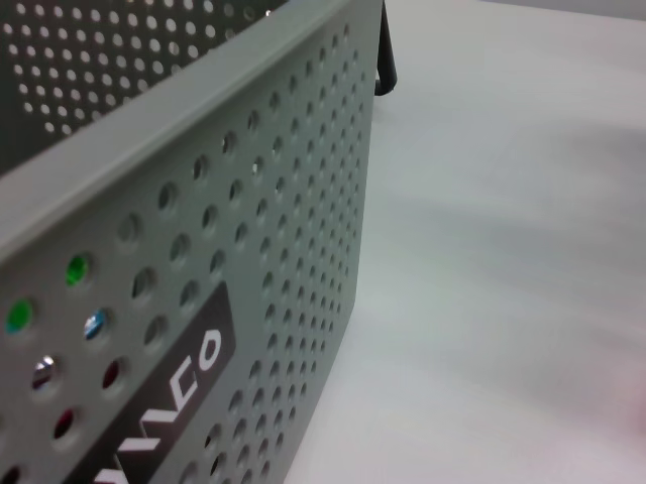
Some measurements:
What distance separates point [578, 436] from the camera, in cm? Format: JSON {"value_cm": 23.1}
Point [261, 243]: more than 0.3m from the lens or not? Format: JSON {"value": false}
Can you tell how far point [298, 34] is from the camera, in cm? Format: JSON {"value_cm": 11.4}
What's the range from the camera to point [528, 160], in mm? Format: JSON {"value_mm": 400}
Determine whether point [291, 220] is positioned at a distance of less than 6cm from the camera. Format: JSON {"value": false}
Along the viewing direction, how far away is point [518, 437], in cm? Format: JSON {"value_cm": 23.0}
